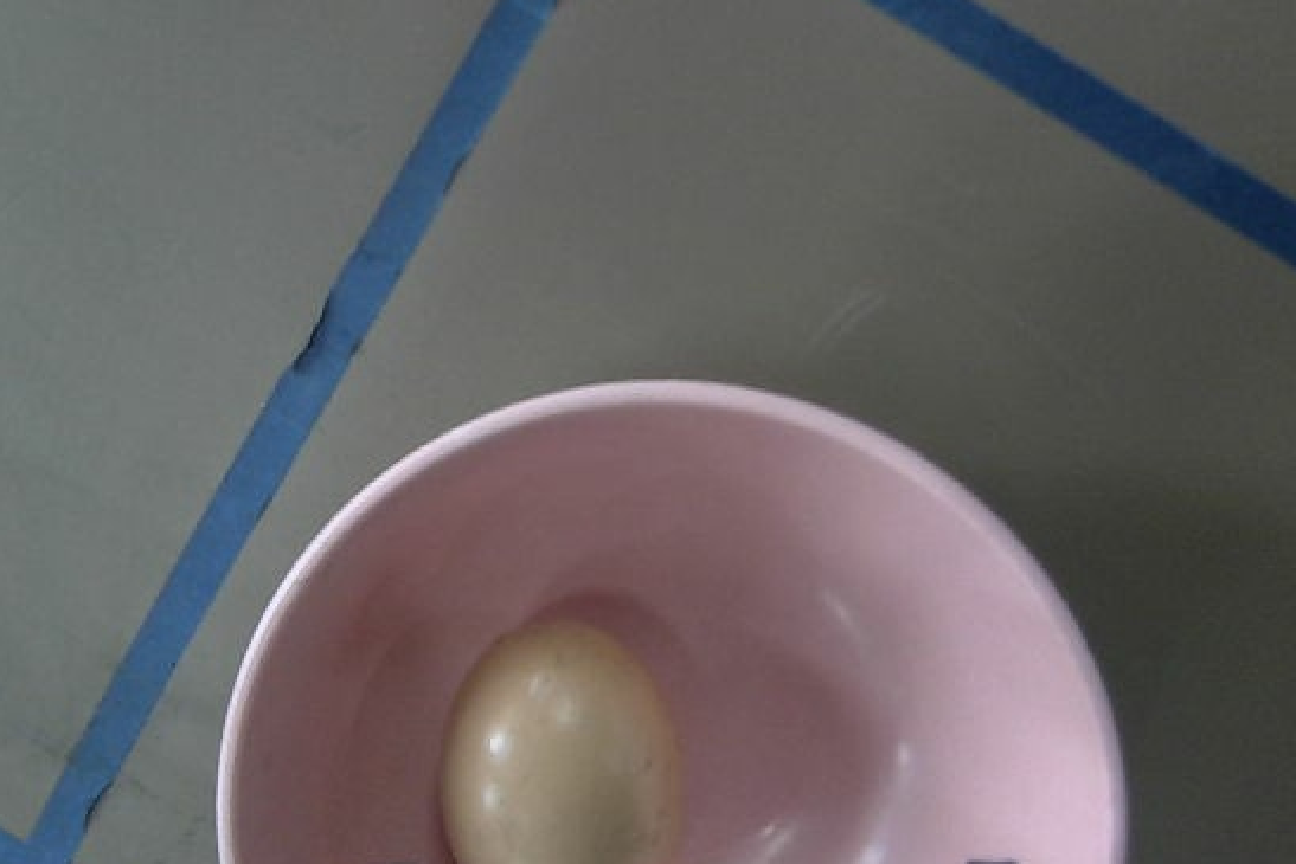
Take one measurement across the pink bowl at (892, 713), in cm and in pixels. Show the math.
Real span ≈ 13.0 cm
Edge pixels: (226, 731), (1112, 731)
Span in pixels = 1112 - 226 = 886 px
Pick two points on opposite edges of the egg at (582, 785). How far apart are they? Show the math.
Real span ≈ 4.2 cm
Edge pixels: (441, 785), (678, 785)
Span in pixels = 678 - 441 = 237 px
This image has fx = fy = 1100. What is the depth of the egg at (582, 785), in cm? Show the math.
Depth = focal length · real span / span in pixels = 1100 · 4.2 / 237 = 19.5 cm
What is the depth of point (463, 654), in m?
0.208
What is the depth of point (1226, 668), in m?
0.208
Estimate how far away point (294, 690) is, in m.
0.175
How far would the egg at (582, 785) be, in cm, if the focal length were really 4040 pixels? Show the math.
Depth = focal length · real span / span in pixels = 4040 · 4.2 / 237 = 71.6 cm
